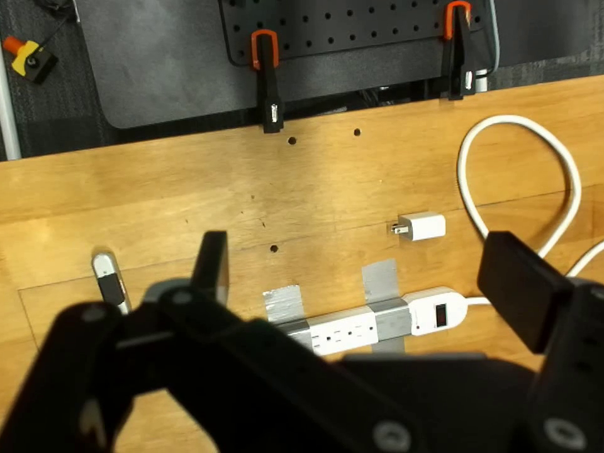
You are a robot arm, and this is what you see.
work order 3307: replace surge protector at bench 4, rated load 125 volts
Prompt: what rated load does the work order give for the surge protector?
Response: 125 volts

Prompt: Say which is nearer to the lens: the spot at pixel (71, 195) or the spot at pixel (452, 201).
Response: the spot at pixel (71, 195)

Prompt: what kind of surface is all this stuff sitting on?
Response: it's a light brown wooden tabletop with a few small holes in it.

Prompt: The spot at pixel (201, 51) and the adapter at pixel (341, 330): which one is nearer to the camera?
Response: the spot at pixel (201, 51)

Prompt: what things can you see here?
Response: a white power strip held down with silver tape, a white plug adapter, a small white and black device, two black and orange clamps, and a white cord.

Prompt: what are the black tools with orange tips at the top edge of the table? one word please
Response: clamps

